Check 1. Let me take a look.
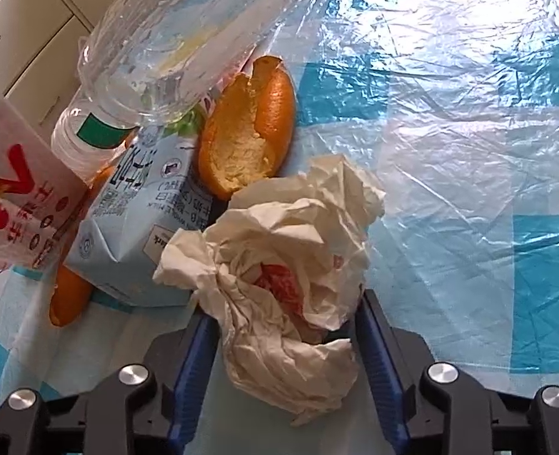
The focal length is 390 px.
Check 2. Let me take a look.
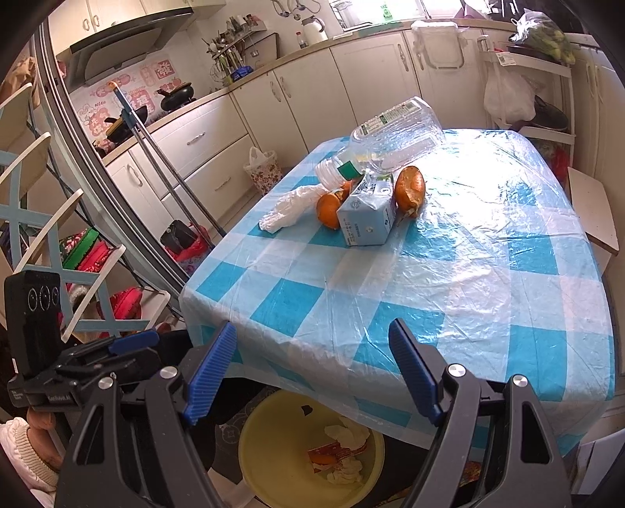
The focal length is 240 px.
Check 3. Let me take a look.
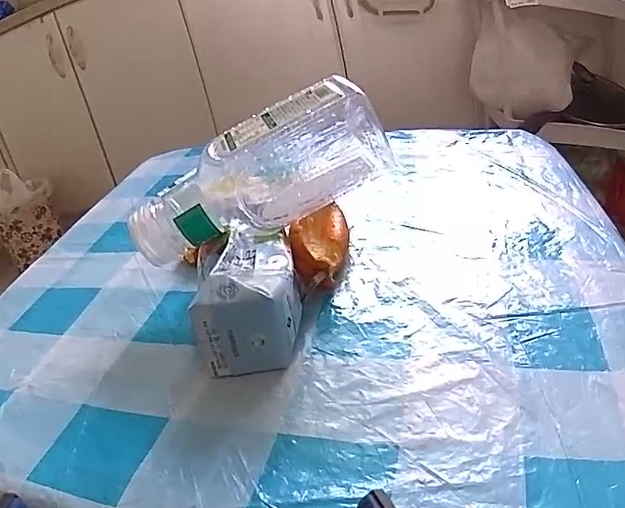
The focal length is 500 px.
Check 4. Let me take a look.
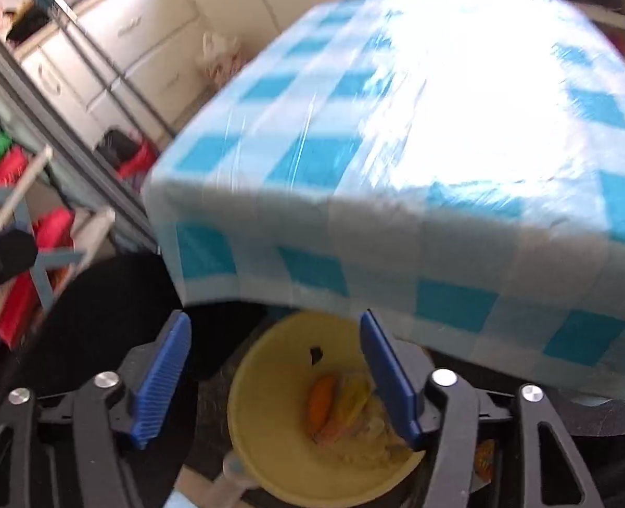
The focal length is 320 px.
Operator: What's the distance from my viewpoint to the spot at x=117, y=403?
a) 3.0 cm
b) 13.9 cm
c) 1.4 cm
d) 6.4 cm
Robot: d
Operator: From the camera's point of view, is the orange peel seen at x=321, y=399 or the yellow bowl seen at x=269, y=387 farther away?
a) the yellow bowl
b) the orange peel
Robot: b
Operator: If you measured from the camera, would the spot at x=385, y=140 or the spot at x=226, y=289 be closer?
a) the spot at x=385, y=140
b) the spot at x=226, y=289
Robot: a
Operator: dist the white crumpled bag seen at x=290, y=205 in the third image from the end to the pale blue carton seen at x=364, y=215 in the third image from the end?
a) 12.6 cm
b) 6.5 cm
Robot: a
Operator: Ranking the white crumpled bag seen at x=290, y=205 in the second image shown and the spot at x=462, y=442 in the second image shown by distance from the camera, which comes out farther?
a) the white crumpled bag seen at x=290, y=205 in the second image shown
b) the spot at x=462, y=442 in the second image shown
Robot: a
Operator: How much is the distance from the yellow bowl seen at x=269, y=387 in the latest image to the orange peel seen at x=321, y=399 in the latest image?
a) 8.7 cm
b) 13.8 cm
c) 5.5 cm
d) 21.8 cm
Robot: b
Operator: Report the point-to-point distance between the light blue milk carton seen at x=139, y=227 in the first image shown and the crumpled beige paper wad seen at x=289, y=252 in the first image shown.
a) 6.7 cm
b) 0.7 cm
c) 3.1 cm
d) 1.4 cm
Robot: a
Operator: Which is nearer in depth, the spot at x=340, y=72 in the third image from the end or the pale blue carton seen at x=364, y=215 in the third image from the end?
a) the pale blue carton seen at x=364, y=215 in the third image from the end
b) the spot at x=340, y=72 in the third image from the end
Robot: a
